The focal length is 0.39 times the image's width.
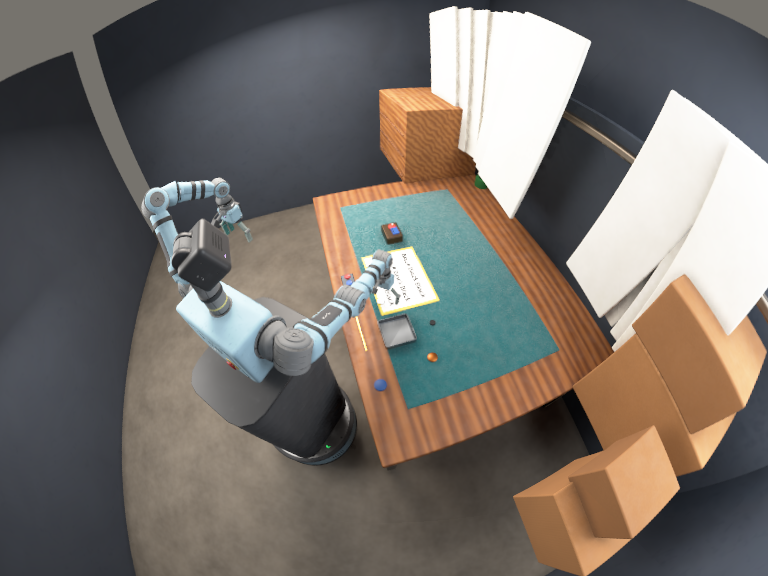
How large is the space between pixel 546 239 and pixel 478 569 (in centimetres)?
198.9

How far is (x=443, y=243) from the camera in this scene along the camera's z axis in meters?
1.551

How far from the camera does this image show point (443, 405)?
1.030m

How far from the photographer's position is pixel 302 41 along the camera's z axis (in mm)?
1747

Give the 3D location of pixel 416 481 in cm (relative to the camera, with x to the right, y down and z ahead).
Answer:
(18.5, 110.0, 144.8)

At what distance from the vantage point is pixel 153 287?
7.723ft

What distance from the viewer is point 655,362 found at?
616 mm

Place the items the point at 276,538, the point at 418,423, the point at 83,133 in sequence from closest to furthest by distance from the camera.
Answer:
1. the point at 418,423
2. the point at 276,538
3. the point at 83,133

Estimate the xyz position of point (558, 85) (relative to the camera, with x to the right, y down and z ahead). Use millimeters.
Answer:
(645, -749, 793)

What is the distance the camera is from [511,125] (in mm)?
1144

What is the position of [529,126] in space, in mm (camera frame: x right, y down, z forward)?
(618, -685, 1037)

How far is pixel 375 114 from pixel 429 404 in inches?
98.49

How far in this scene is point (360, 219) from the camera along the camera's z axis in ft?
5.517

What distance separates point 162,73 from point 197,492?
308.8 centimetres

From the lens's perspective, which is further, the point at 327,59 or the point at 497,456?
the point at 327,59

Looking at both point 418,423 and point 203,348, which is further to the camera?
point 203,348

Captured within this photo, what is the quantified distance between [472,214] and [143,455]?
9.194 ft

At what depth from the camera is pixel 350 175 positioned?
9.543 ft

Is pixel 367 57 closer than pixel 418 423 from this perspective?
No

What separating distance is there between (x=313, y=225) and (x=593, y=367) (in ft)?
8.396

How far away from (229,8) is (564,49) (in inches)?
90.11

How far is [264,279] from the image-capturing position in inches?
94.04

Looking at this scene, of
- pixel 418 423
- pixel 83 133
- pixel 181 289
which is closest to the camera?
pixel 181 289
